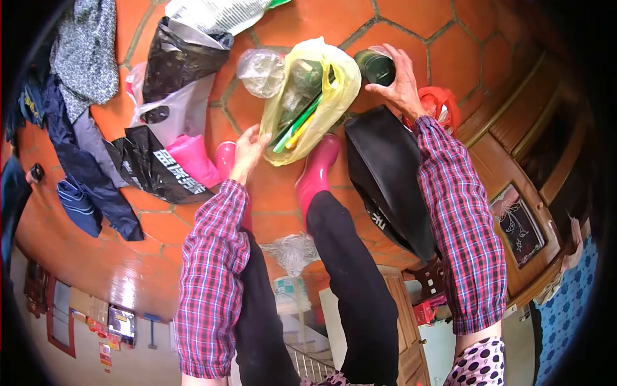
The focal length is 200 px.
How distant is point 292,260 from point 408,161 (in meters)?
0.694

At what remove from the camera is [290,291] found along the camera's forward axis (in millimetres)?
1207

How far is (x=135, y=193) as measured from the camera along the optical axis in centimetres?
51.5

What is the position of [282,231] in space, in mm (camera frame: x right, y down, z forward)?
(-79, 142, 839)

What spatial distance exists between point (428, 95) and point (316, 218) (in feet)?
1.509

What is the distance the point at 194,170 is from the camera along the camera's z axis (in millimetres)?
407

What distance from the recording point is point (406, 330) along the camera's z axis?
1171mm

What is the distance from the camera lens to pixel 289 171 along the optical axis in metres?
0.586

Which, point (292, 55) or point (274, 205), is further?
point (274, 205)

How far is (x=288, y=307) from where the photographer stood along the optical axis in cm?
120.2

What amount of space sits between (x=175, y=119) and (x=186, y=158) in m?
0.094

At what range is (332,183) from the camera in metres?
0.663

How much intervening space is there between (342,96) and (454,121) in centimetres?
42.7

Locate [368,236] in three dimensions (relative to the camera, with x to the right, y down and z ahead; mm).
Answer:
(380, 211, 1061)

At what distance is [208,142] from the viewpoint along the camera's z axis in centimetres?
45.5

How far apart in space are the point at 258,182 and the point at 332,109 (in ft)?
1.163

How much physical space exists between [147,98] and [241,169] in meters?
0.308

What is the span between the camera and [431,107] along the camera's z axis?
42.3 cm

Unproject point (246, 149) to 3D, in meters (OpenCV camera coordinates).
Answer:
(-0.104, -0.092, 0.359)
